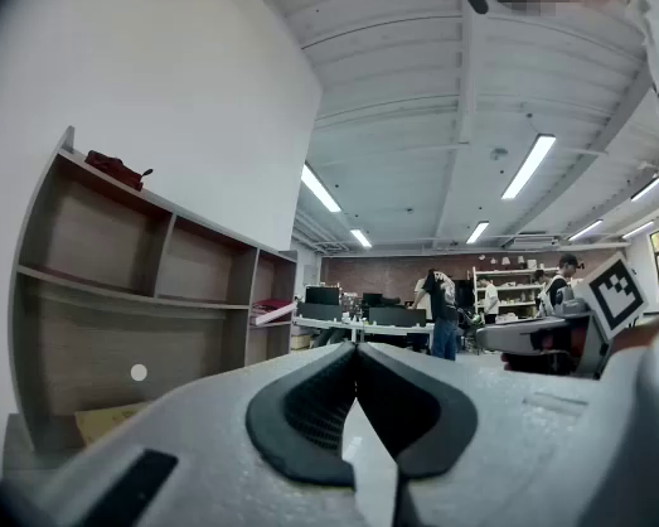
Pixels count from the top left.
Query: camera-to-spot at (407,158) minus camera-to-pink book at pixel (275,312), in cm? A rough figure will do.
Result: 139
Query: camera-to-spot at (275,175) minus camera-to-spot at (203,236), in cm? A rough figure will do.
Result: 35
Query: camera-to-spot at (320,330) minus camera-to-spot at (290,290), in cm? A rough figure will do.
Result: 270
Query: camera-to-spot at (425,100) minus camera-to-spot at (269,93), in cm? A rough figure will do.
Result: 49
